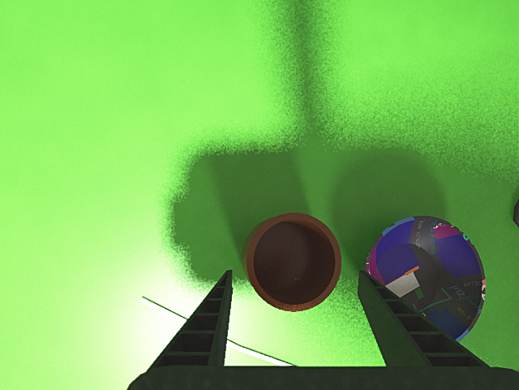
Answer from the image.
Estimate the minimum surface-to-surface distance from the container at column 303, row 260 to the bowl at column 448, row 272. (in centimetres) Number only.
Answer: 1.9
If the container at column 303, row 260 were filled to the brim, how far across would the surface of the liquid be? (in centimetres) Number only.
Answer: 5.0
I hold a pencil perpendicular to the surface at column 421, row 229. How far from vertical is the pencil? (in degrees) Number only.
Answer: 51
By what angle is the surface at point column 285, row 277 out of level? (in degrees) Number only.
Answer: 0
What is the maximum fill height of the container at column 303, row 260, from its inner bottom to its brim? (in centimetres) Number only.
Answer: 2.9
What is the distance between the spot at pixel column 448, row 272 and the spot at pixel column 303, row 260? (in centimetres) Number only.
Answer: 10.7
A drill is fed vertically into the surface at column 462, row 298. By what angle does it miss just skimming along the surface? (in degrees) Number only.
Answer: 38
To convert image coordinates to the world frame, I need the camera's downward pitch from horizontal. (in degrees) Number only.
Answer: 79
